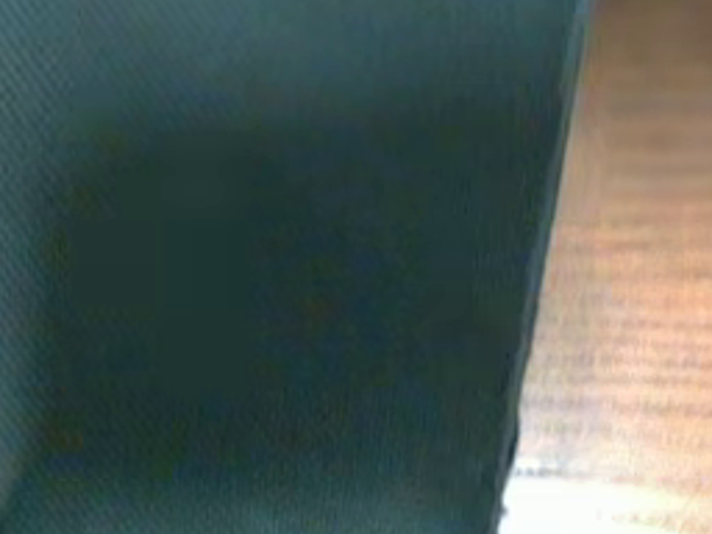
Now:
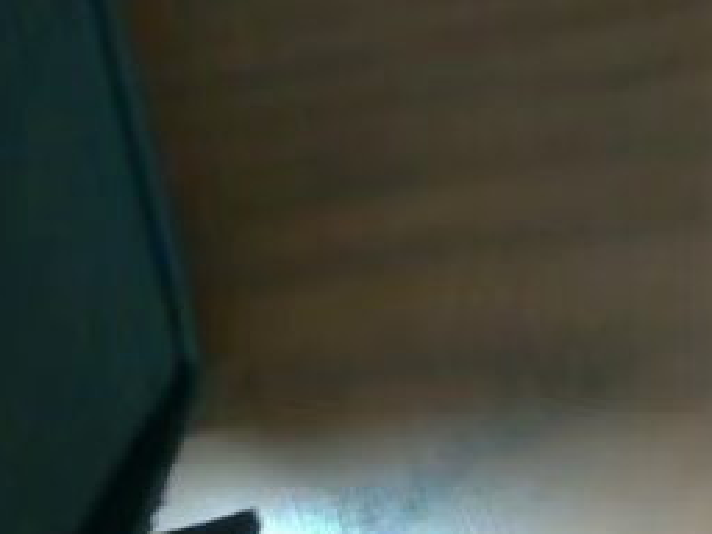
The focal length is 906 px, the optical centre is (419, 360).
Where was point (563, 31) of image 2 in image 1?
out of view
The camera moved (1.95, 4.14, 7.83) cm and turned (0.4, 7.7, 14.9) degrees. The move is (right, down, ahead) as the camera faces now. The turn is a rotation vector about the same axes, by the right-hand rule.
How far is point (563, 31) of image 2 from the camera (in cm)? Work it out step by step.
Same point in image 1: out of view, so can't triangulate
Depth ≈ 11.6 cm
